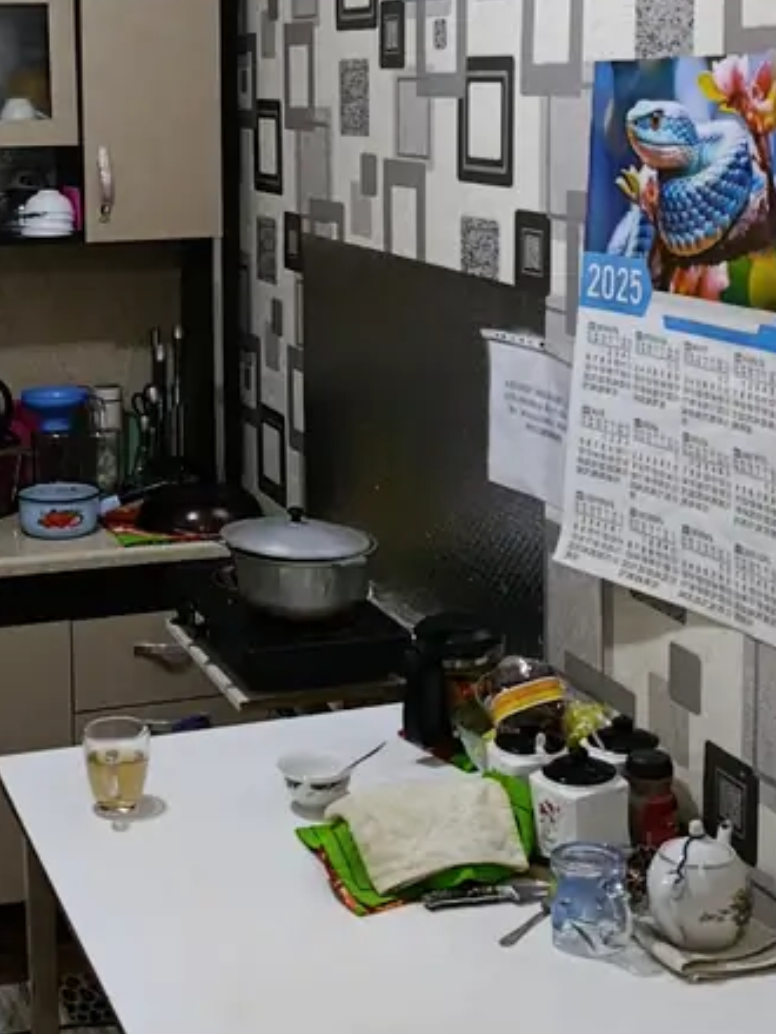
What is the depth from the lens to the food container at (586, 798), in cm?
233.6
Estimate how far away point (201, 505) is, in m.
3.828
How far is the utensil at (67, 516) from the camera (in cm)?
379.4
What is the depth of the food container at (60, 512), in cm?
379.4
